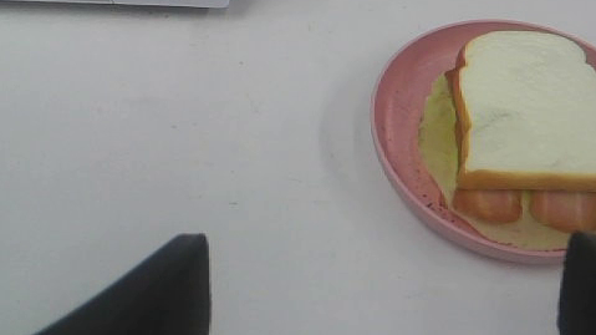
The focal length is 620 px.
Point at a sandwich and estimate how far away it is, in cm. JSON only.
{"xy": [528, 158], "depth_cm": 38.3}
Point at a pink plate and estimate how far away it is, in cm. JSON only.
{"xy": [411, 71], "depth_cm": 47.4}
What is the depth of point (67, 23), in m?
0.518
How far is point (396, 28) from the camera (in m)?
0.537
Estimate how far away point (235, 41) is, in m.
0.514
